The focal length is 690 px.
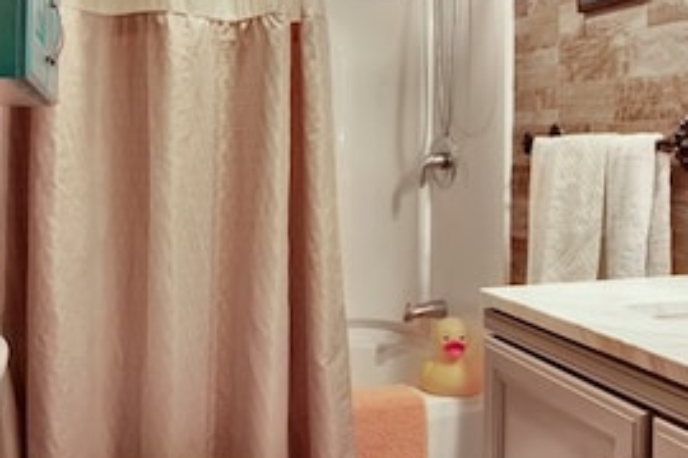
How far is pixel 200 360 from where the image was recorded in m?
1.82

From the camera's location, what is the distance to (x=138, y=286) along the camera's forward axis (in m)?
1.81

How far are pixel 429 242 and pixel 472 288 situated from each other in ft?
1.23

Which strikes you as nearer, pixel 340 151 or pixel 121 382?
pixel 121 382

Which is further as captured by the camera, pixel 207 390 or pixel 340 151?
pixel 340 151

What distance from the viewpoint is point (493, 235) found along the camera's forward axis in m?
2.25

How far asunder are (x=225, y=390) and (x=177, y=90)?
0.83 metres

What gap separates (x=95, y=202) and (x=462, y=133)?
1322 mm

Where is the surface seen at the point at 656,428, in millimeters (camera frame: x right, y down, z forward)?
(375, 240, 892)

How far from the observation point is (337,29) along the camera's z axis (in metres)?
2.63

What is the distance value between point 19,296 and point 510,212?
57.3 inches

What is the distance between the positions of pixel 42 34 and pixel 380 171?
5.98ft

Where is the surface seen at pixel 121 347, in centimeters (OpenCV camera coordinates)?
(-60, 31, 181)

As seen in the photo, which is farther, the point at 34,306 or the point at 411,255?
the point at 411,255

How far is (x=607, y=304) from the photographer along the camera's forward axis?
3.88 feet

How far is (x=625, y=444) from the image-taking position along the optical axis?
0.93 meters

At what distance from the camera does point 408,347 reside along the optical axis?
266cm

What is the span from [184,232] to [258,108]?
15.2 inches

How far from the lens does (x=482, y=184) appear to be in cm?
233

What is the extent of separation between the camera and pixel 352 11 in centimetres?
263

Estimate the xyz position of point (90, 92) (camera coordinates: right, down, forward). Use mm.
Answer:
(-662, -356, 1722)
